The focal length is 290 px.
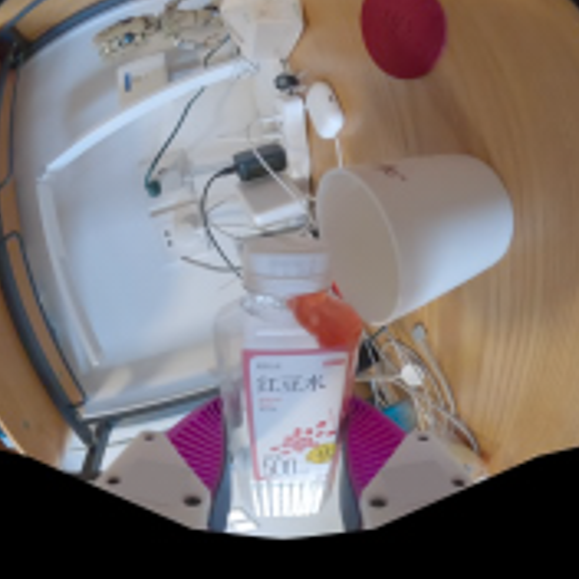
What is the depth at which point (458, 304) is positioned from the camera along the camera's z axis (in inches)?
7.27

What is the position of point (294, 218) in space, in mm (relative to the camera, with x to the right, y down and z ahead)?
(6, -87, 346)

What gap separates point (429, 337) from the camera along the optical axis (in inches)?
9.11

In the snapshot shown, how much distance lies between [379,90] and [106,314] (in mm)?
510

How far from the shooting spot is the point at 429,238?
9.9cm

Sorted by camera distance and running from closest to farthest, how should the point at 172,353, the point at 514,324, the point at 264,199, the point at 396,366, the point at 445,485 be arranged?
1. the point at 445,485
2. the point at 514,324
3. the point at 396,366
4. the point at 264,199
5. the point at 172,353

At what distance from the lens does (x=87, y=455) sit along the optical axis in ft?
1.082

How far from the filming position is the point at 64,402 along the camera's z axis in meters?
0.321

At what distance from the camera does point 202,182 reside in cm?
42.0

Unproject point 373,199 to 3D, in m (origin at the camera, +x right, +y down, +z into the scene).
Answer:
(0.031, -0.033, 0.099)

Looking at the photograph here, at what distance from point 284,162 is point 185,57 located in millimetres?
291

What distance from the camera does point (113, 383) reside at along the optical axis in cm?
46.7

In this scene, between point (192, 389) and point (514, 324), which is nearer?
point (514, 324)

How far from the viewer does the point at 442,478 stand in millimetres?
68

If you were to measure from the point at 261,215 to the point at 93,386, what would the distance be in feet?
1.575

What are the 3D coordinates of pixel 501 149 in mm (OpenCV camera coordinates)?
(114, -73, 106)

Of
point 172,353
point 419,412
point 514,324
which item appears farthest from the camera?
point 172,353

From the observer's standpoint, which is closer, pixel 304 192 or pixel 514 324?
pixel 514 324

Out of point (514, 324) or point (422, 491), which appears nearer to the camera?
point (422, 491)

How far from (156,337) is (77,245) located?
218mm

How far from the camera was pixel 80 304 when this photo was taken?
32.6cm

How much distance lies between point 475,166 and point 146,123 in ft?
1.527

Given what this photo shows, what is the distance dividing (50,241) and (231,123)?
1.114 feet
